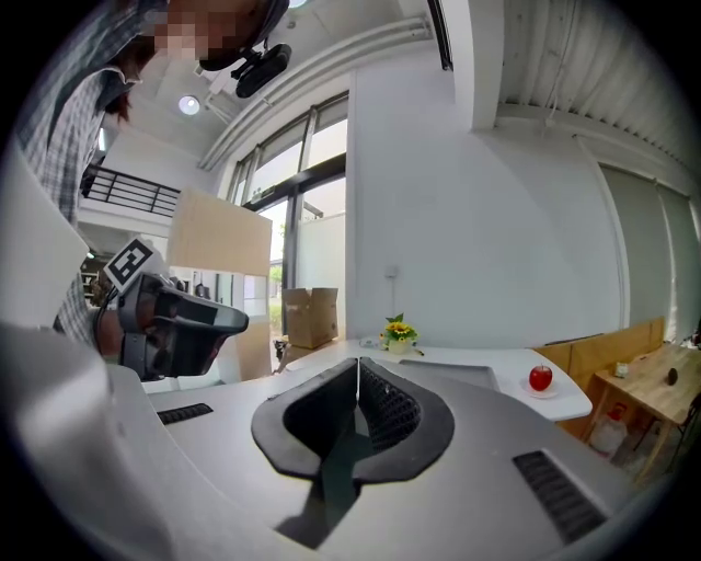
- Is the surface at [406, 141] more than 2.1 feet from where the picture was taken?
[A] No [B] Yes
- B
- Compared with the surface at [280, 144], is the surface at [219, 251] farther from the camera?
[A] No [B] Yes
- A
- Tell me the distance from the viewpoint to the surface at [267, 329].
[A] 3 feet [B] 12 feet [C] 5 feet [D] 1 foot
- C
